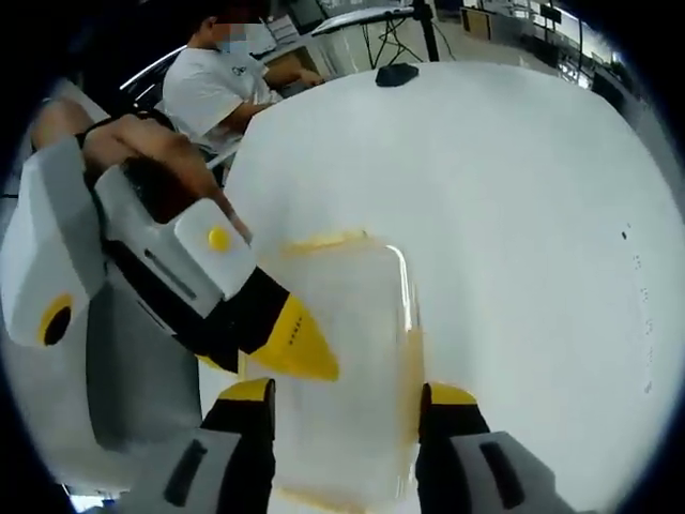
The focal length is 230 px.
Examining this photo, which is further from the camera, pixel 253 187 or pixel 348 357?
pixel 253 187

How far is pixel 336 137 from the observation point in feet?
0.95

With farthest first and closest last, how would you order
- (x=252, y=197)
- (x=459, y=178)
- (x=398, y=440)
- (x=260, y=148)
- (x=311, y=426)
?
(x=260, y=148), (x=252, y=197), (x=459, y=178), (x=311, y=426), (x=398, y=440)

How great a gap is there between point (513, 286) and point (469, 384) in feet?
0.30

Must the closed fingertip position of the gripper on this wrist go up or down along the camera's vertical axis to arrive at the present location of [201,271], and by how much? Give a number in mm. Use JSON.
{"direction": "up", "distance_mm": 56}

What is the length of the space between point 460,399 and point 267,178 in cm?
34.6

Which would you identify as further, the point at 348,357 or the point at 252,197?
the point at 252,197

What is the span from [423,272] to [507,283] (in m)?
0.08

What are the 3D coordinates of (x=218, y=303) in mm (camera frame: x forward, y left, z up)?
(71, 44, -11)

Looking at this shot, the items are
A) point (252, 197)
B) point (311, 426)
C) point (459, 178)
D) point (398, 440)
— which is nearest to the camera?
point (398, 440)

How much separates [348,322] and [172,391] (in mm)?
274

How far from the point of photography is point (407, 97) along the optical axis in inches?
11.19

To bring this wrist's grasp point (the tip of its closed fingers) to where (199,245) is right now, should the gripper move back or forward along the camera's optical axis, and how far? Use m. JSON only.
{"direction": "back", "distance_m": 0.071}

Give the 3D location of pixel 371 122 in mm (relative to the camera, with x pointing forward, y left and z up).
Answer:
(281, -42, 224)

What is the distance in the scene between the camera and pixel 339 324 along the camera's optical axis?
0.20 meters

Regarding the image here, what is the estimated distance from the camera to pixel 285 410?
0.19m

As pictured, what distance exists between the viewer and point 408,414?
15.4cm

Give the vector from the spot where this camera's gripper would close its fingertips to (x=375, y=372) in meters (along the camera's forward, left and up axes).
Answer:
(0.047, -0.015, -0.027)

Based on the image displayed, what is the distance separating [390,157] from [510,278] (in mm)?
191

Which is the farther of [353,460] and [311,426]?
[311,426]

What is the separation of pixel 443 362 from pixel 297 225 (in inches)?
8.16

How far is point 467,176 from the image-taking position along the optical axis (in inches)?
8.10

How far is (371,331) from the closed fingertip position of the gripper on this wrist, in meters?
0.06

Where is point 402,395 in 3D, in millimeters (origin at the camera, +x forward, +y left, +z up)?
(161, -48, -100)

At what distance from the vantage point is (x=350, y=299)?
8.01 inches

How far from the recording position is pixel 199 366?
9.26 inches

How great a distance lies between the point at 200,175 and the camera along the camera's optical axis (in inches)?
2.89
